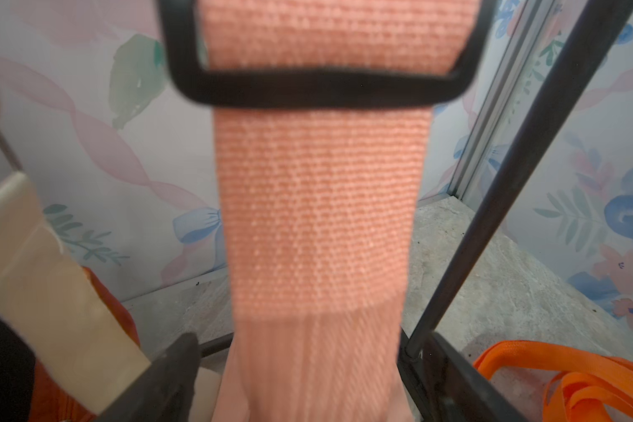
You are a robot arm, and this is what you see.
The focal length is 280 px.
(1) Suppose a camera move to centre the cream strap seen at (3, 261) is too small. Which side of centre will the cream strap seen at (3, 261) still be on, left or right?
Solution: Left
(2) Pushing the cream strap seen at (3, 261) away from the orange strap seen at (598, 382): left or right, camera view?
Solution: Left
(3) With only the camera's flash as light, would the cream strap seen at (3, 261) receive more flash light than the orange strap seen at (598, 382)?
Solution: Yes
